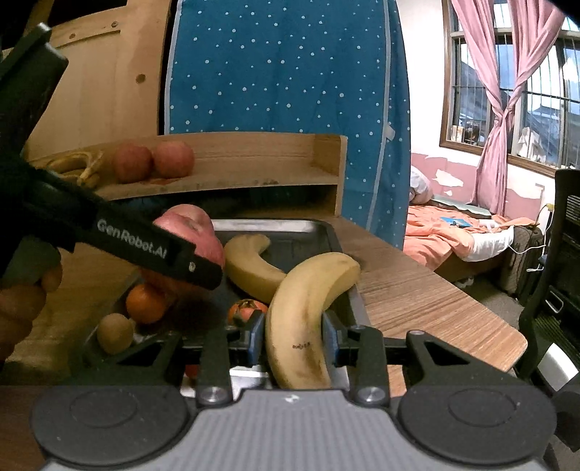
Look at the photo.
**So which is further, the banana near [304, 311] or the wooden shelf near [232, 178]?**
wooden shelf

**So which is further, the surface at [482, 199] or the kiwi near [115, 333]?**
surface at [482, 199]

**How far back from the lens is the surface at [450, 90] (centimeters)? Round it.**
205

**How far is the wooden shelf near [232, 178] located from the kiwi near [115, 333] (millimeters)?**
295

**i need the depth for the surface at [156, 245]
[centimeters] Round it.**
11

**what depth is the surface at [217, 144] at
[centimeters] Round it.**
44

